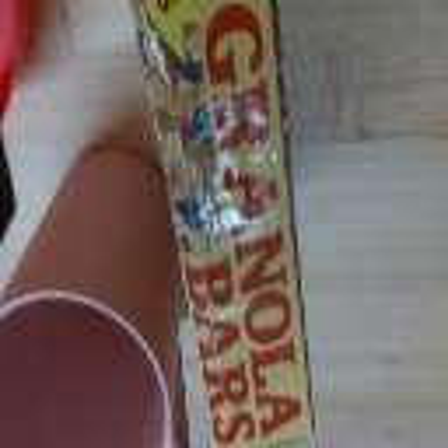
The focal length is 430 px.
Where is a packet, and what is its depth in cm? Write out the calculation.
Position in the image: (236, 229)
Edge pixels: (175, 227), (293, 207)
Apparent size = √((293 - 175)² + (227 - 207)²) = 120 px
True size ≈ 3.1 cm
Depth = focal length · true size / apparent size = 430 · 3.1 / 120 = 11.1 cm
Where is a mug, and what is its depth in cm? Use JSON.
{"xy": [89, 334], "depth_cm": 22.0}
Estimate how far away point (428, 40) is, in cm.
19.9
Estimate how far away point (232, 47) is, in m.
0.103
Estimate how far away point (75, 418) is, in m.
0.194
